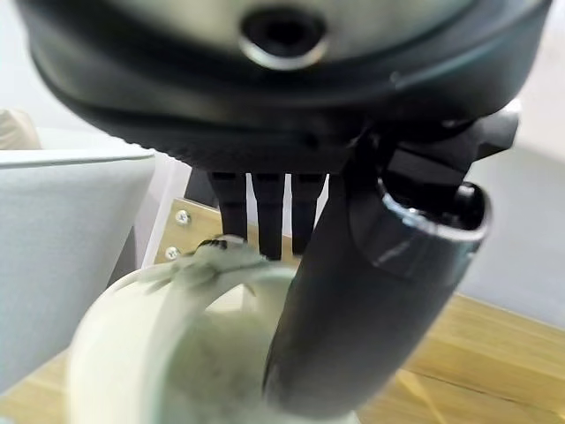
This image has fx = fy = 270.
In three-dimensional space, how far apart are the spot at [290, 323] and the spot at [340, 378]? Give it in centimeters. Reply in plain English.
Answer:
A straight line from the spot at [290, 323] to the spot at [340, 378] would be 2.1 cm long.
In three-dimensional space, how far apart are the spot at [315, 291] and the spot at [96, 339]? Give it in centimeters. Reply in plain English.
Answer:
A straight line from the spot at [315, 291] to the spot at [96, 339] would be 10.4 cm long.
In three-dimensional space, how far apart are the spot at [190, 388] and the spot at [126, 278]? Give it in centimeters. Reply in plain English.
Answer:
A straight line from the spot at [190, 388] to the spot at [126, 278] would be 6.2 cm long.
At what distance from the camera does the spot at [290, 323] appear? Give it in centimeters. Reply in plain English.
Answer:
The z-distance from the camera to the spot at [290, 323] is 8.5 cm.
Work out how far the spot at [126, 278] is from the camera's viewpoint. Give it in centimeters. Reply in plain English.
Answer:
The spot at [126, 278] sits 13.2 cm from the camera.
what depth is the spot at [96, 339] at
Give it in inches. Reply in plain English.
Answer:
In this image, the depth of the spot at [96, 339] is roughly 4.5 in.
